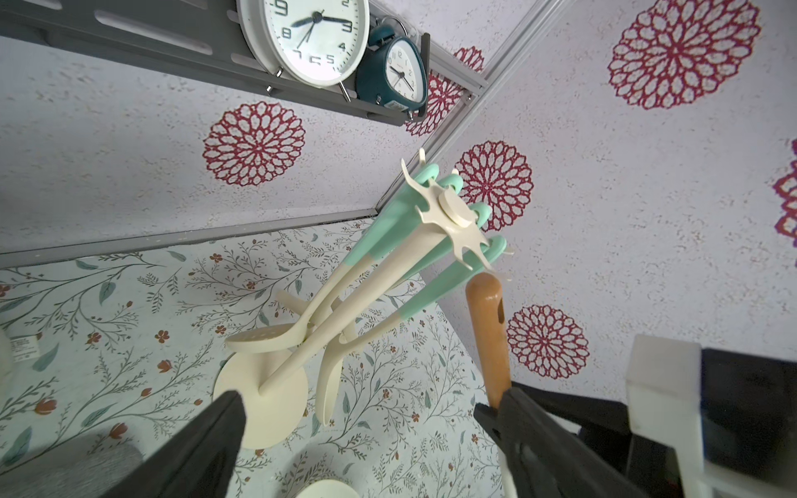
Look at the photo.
Seen from the gripper's frame, the fingertips reach the teal alarm clock at pixel (391,71) by moving 1.6 cm to the right, 11.4 cm up and 34.2 cm forward.
Relative to the jaws, the side-to-side position of the white alarm clock at pixel (305,37) is 6.2 cm to the left.
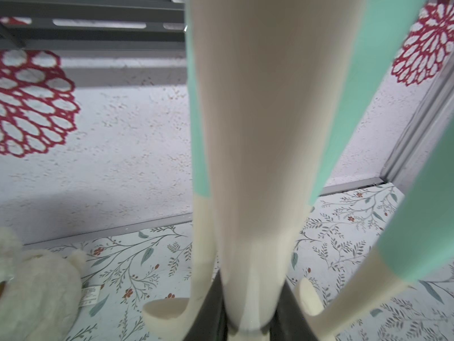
Seen from the gripper's frame, the fingertips reach the plush dog by moving 26.9 cm to the left, 13.3 cm down and 9.0 cm forward.
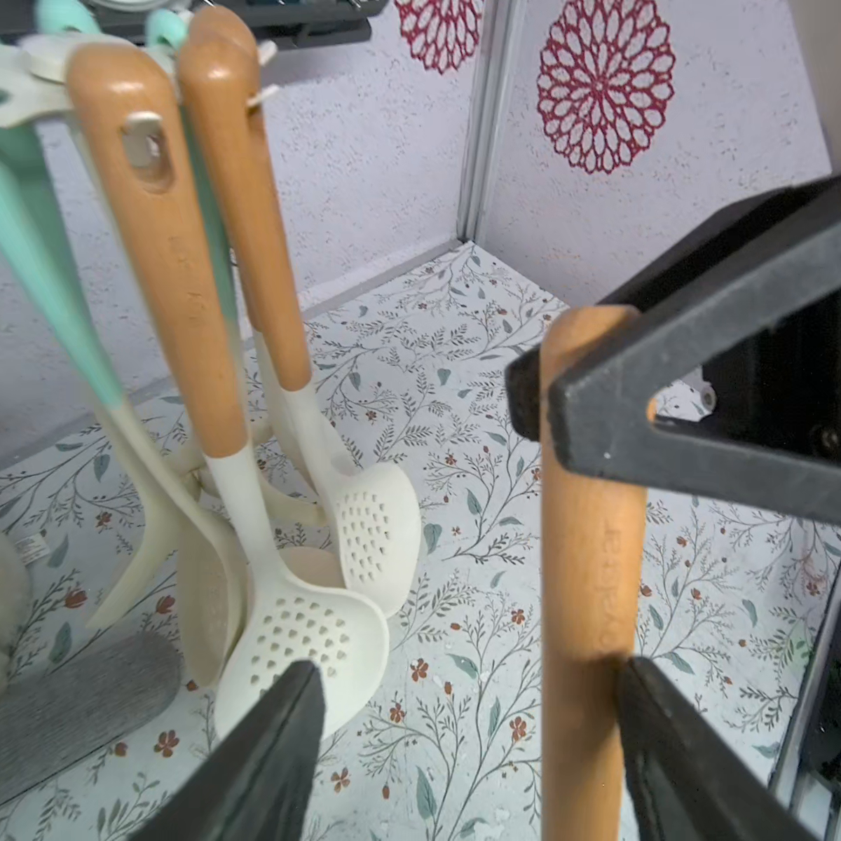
Seen from the gripper's frame, the fingertips reach the wooden handle at pixel (119,85) by moving 8.4 cm to the left, 10.3 cm up and 6.7 cm forward.
